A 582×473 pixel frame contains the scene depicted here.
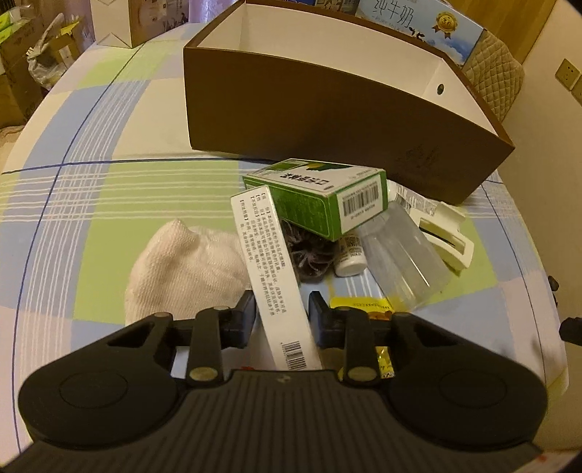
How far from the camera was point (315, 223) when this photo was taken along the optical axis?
169 mm

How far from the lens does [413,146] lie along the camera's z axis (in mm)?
236

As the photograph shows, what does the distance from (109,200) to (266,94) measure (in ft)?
0.586

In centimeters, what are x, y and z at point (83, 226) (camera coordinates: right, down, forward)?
(-19.0, -0.4, 20.7)

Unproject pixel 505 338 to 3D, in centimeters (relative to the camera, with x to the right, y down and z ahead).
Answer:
(25.5, 12.3, 21.6)

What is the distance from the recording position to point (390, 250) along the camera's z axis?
210mm

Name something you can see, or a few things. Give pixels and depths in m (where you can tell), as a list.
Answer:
- long white carton [271, 266]: 0.133 m
- small white bottle [349, 255]: 0.211 m
- white cloth [182, 268]: 0.146 m
- green medicine box [317, 195]: 0.158 m
- clear plastic cup [403, 266]
- brown open box [327, 109]: 0.216 m

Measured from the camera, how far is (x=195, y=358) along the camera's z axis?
68 millimetres

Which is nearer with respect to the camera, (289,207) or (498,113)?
(289,207)

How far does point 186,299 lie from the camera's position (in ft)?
0.488

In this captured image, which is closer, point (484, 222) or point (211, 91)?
point (211, 91)

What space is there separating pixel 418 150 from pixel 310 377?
0.249 meters

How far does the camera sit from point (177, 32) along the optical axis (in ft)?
1.419

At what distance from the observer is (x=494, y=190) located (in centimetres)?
34.8

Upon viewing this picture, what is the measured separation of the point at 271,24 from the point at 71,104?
0.333 metres

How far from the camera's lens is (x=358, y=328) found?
88mm

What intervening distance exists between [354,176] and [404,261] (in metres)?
0.086

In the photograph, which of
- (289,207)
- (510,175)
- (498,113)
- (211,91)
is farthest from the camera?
(510,175)
